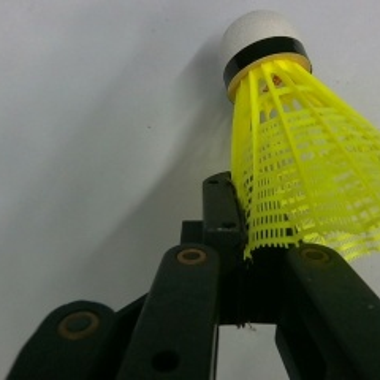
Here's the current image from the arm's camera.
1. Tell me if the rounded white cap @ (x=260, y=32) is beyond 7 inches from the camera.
No.
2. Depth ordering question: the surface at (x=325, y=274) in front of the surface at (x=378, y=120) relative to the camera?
Yes.
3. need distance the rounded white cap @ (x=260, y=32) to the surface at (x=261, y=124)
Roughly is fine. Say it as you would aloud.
One inch.
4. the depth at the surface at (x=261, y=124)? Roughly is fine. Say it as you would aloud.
Three inches.
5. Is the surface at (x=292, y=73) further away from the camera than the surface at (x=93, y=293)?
No.
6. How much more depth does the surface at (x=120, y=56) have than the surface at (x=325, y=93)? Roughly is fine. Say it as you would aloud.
Two inches.
